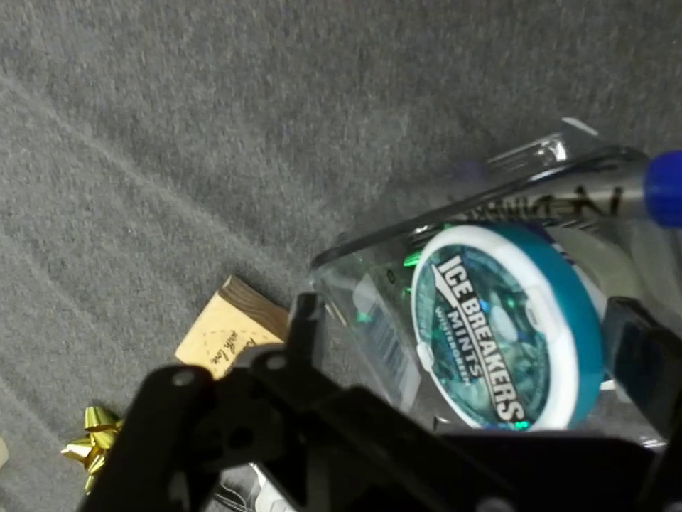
[request] Checking: how far is point <320, 173> from my camera right now? No need to be exact. Use a full sentence.
[reply] Point <320, 173> appears at a camera distance of 24 centimetres.
[request] Please report the distance between the lens and point <156, 89>. No need to be exact. Use a full sentence.
[reply] From the viewpoint of this photo, point <156, 89> is 24 centimetres away.
[request] Estimate how far from the lens point <302, 139> is. No need to be exact. Use a full sentence.
[reply] Measured from the camera, point <302, 139> is 23 centimetres away.
[request] Depth of point <418, 454> from the viewer? No need to be exact. Use a full sentence.
[reply] Point <418, 454> sits 8 centimetres from the camera.
[request] I need to know: is point <298, 164> over 49 centimetres from the camera? Return a boolean.
[reply] False
[request] Camera-to-point <311, 147> range? No need to be exact. Use a full sentence.
[reply] Relative to the camera, point <311, 147> sits at a depth of 23 centimetres.
[request] Estimate how far from the lens point <363, 127> is. No need to be exact. Use a full sentence.
[reply] Seen from the camera, point <363, 127> lies at a depth of 22 centimetres.
